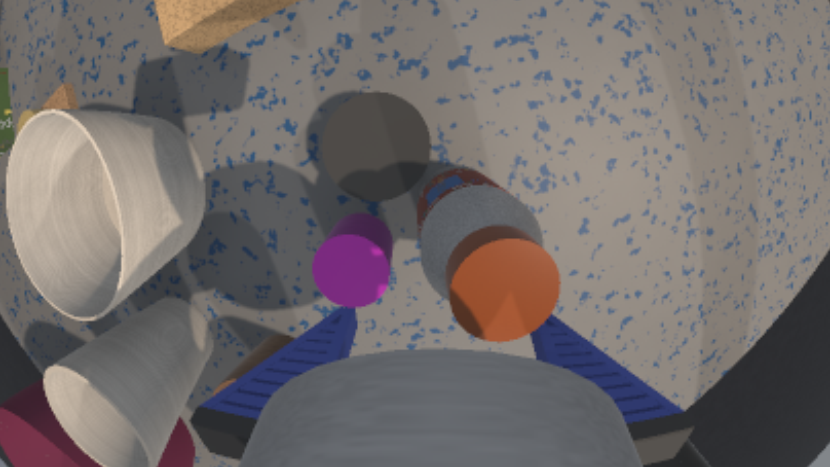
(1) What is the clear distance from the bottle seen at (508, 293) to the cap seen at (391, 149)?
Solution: 0.2 inches
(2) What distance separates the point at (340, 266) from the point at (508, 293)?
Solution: 3.5 inches
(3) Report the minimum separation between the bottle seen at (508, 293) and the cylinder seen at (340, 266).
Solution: 0.6 inches
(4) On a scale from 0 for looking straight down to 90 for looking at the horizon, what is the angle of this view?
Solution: 16 degrees
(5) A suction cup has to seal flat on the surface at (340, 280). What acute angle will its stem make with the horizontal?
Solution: 90 degrees
